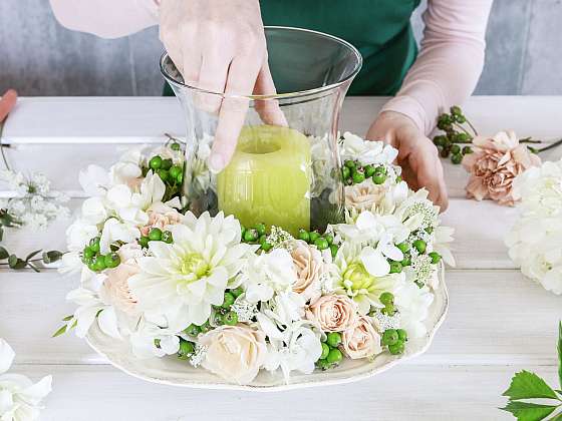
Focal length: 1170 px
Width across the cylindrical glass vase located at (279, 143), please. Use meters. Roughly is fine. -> 0.18 meters
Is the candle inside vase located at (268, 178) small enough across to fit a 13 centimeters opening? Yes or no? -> yes
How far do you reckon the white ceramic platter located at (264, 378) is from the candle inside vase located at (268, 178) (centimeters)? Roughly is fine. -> 17 centimeters
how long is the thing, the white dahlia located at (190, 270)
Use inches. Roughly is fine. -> 4 inches
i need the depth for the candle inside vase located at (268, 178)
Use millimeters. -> 998 millimeters
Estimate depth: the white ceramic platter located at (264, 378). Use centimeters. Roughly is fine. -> 97 centimeters
